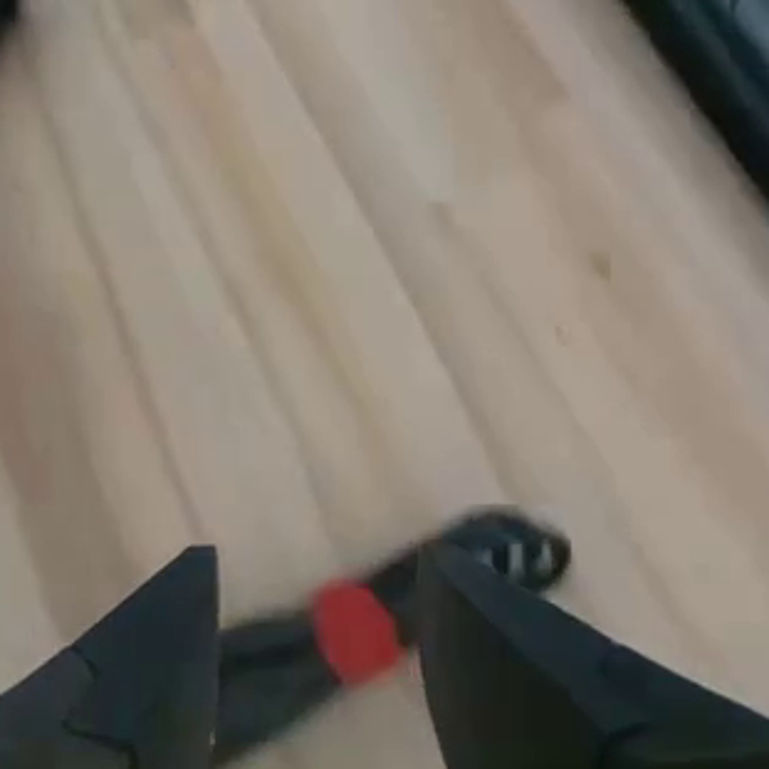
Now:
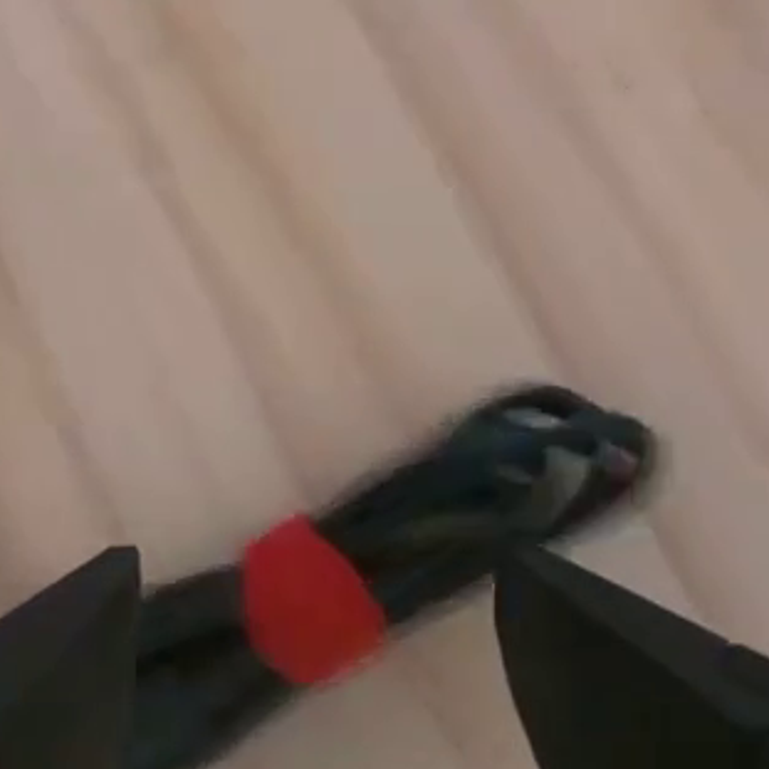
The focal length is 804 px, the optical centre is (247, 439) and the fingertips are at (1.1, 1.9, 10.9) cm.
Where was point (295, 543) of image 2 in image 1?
[348, 595]
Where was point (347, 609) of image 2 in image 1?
[378, 627]
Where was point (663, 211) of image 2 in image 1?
[582, 411]
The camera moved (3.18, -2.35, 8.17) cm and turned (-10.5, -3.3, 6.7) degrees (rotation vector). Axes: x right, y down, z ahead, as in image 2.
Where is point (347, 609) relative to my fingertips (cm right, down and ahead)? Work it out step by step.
Match in image 1: (378, 627)
Lens distortion: small
With the camera's turn undone = (378, 627) rotated by (10.5, 3.3, -6.7) degrees = (435, 459)
Disparity in y = 459 - 609 = -150 px
Pixels from centre = 459 - 439 = 20 px
Depth = (focal length × move down - pixels from centre × move ahead) / disparity = (804 × (-2.35) - 20 × 8.17) / (-150) = (-1889.4 - 163.4) / (-150) = -2052.8 / (-150) = 13.7 cm
Right of the camera = (x - centre x) × depth / focal length = (347 - 247) × 13.7 / 804 = 1.7 cm
Down from the camera = (y - centre y) × depth / focal length = (609 - 439) × 13.7 / 804 = 2.9 cm
Offset = (right, down, depth) - fingertips = (1.7, 2.9, 13.7) - (1.1, 1.9, 10.9) = (0.6, 1.0, 2.8) cm
Would the fingertips close on that exact spot? no
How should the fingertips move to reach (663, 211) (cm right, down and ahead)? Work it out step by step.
Match in image 1: (582, 411)
Lens distortion: small, but the point shifts too little to triangulate reliably
Estimated depth ≈ 16.0 cm
Right of the camera = (x - centre x) × depth / focal length = (663 - 247) × 16.0 / 804 = 8.3 cm
Down from the camera = (y - centre y) × depth / focal length = (211 - 439) × 16.0 / 804 = -4.5 cm
Offset = (right, down, depth) - fingertips = (8.3, -4.5, 16.0) - (1.1, 1.9, 10.9) = (7.2, -6.4, 5.1) cm
Would the fingertips close on that exact spot? no
